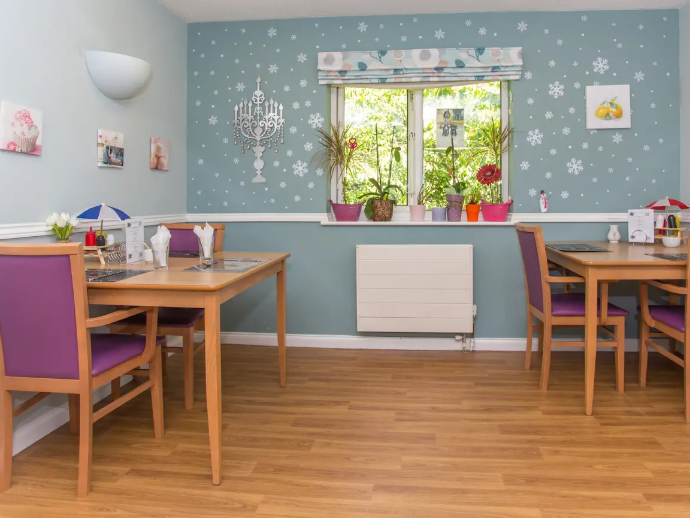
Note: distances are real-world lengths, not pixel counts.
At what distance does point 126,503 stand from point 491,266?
8.76 ft

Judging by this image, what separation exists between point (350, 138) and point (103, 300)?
236 centimetres

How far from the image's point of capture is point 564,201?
3.73 meters

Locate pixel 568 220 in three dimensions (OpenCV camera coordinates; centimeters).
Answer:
(151, -26, 372)

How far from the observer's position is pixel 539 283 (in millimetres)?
3022

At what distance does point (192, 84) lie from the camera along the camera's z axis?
13.3 ft

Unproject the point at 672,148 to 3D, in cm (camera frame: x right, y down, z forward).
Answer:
(218, -73, 362)

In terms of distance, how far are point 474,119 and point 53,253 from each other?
2960mm

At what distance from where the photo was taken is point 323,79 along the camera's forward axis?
3888 mm

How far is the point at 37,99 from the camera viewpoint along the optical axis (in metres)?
2.54

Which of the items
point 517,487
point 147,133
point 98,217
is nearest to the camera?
point 517,487

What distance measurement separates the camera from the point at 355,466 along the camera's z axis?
2.17 metres

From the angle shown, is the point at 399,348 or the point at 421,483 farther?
the point at 399,348

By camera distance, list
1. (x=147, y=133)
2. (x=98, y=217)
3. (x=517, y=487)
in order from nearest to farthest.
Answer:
(x=517, y=487), (x=98, y=217), (x=147, y=133)

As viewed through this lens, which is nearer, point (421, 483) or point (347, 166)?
point (421, 483)

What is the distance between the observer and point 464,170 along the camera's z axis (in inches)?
157

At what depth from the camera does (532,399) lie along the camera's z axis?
2.86 m

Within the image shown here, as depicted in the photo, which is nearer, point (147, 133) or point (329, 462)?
point (329, 462)

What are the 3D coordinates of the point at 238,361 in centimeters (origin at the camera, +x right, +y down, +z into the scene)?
(-68, 66, 365)

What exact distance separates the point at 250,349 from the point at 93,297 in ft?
6.40

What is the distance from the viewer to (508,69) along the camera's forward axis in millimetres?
3702

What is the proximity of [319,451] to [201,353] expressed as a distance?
73.1 inches

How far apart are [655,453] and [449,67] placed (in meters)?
2.64
